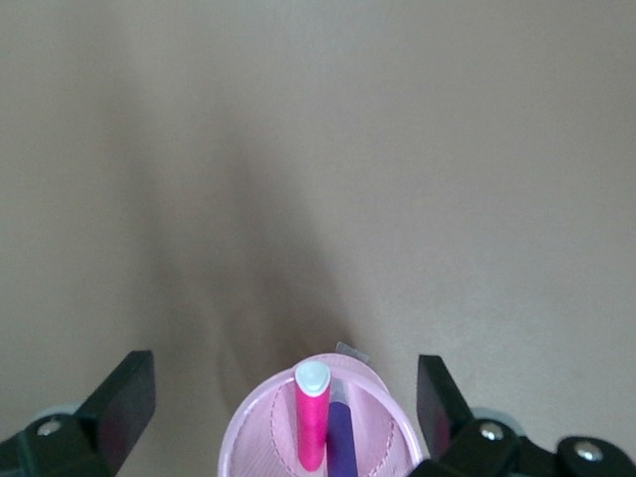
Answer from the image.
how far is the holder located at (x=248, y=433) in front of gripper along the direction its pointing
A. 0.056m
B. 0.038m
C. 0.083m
B.
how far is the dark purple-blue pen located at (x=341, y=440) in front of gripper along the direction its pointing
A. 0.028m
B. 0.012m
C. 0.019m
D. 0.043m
D.
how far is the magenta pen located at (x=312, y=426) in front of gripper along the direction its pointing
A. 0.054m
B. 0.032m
B.
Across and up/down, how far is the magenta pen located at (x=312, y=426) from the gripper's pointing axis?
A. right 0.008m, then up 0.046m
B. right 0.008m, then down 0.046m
B.
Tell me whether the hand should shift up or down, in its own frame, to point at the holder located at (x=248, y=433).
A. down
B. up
A.
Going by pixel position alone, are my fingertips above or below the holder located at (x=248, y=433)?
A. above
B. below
A.
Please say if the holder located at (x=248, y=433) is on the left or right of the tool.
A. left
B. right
A.
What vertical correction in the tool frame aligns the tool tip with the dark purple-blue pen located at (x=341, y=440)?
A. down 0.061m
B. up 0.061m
A.
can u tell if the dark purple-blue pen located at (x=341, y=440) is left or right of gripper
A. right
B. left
A.
